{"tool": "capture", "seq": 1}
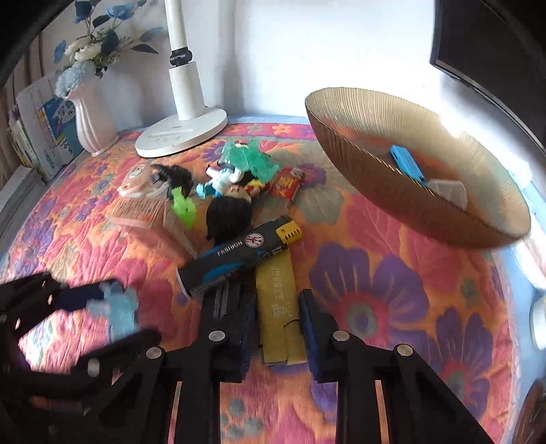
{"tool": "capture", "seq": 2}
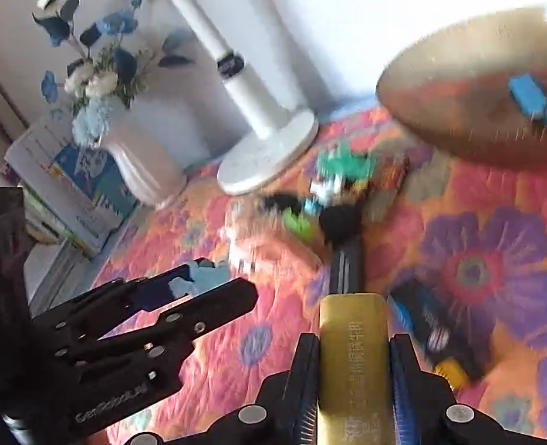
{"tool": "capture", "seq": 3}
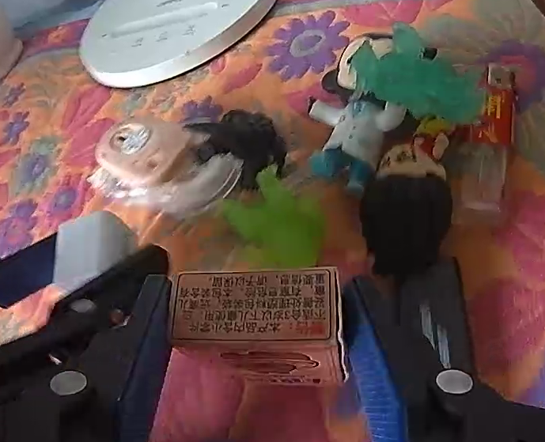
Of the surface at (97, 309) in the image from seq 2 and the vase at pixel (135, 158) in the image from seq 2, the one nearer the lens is the surface at (97, 309) in the image from seq 2.
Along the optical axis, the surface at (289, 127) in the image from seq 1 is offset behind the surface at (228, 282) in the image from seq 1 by 15 centimeters.
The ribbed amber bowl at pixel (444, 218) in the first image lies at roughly 9 centimeters from the camera.
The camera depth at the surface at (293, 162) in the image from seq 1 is 22 centimeters.
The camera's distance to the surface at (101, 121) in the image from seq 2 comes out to 49 centimeters.
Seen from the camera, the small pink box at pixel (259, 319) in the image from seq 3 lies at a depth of 11 centimeters.
